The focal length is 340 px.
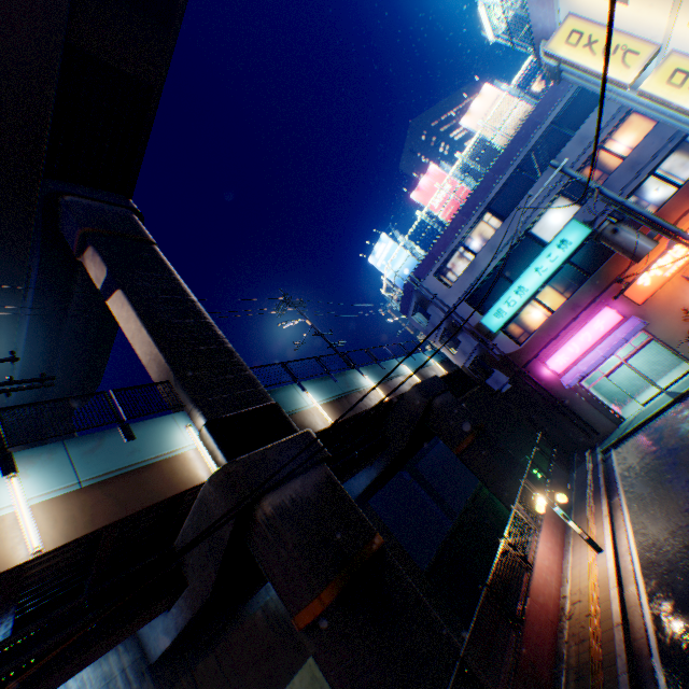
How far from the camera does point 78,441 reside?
8.92 metres

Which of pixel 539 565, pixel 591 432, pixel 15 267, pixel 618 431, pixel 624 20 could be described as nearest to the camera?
pixel 624 20

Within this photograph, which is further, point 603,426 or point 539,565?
point 603,426

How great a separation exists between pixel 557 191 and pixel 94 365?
31.0m

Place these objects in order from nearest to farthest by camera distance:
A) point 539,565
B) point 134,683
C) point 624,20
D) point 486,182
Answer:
point 624,20 → point 539,565 → point 134,683 → point 486,182

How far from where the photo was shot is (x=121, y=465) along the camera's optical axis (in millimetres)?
9055

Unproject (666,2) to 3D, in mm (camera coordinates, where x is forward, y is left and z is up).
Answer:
(7273, -6807, 7217)

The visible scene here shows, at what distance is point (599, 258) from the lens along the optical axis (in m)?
19.9

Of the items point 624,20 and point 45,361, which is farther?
point 45,361

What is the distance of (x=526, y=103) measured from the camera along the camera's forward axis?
68.9 feet

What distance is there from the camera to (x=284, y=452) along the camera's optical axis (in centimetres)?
1132

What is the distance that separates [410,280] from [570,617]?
20.5 m

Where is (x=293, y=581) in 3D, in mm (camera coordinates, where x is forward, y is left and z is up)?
(8945, 1328, -6164)

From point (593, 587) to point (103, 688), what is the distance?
1641cm

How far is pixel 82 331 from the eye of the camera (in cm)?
1978

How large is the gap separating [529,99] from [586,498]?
80.3 feet

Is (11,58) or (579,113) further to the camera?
(579,113)

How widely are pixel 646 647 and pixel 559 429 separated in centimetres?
1619

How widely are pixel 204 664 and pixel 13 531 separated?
36.8ft

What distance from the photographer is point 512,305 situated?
21984mm

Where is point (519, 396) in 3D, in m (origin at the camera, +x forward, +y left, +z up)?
(23.45, -11.91, -3.55)

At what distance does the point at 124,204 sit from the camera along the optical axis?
18312 millimetres

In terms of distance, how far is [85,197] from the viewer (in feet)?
54.9
